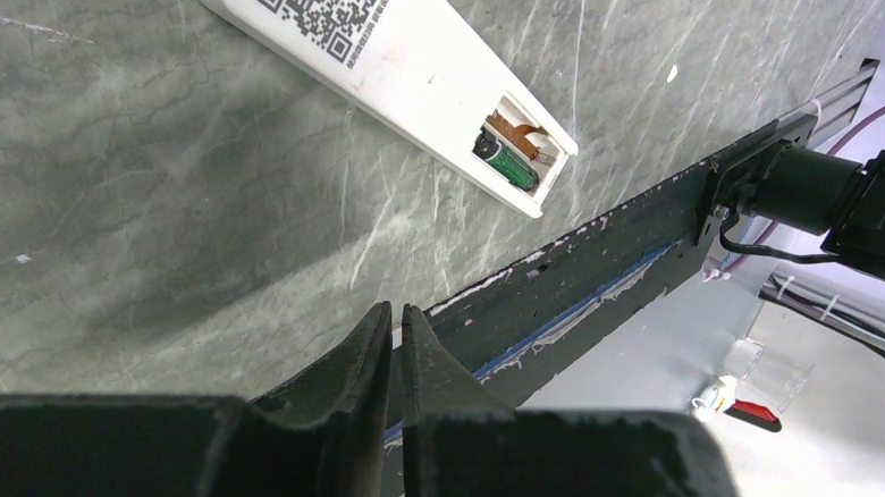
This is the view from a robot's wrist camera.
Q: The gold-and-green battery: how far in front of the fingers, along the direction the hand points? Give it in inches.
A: ~2.2 inches
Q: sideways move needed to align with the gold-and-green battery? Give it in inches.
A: 1.3 inches right
